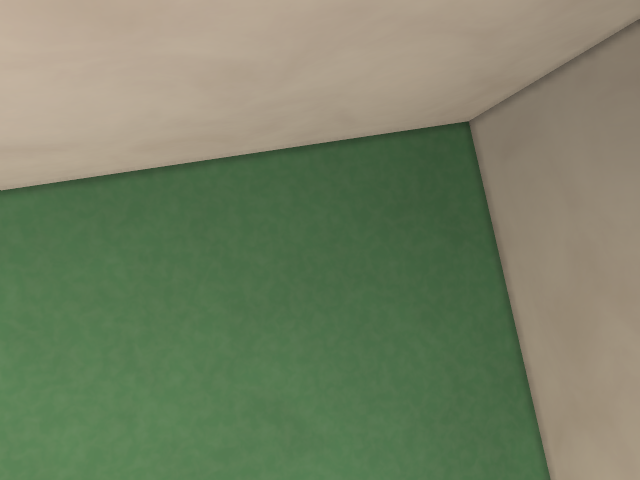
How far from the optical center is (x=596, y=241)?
209.2 cm

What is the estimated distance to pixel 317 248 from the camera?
2463 millimetres

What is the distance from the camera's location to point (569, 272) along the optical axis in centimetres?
225.6

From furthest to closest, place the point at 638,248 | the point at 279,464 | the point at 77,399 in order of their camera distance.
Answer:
the point at 279,464, the point at 77,399, the point at 638,248

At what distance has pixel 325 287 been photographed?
2454 millimetres

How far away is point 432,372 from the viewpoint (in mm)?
2534

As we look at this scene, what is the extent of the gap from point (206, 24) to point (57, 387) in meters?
1.513

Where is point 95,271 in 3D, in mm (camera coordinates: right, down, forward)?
(-821, 115, 2232)

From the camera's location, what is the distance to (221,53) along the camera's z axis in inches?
53.90

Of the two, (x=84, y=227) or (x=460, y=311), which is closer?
(x=84, y=227)

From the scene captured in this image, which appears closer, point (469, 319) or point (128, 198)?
point (128, 198)

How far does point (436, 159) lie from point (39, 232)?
1614 millimetres

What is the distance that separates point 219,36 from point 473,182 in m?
1.671

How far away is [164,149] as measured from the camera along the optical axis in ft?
6.869

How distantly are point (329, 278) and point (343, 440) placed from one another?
639 mm

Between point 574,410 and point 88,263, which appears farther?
point 574,410

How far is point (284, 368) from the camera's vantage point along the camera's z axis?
2.375 m

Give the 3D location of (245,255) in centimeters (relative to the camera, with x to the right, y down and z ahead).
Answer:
(-29.1, 6.1, 238.4)

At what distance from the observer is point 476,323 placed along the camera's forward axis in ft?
8.569

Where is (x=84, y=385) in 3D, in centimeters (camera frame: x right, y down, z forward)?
(-84.1, 52.0, 218.0)

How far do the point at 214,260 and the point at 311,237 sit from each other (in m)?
0.398

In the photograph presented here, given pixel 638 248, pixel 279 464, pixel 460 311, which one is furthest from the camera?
pixel 460 311

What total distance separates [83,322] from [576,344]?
1.822 metres
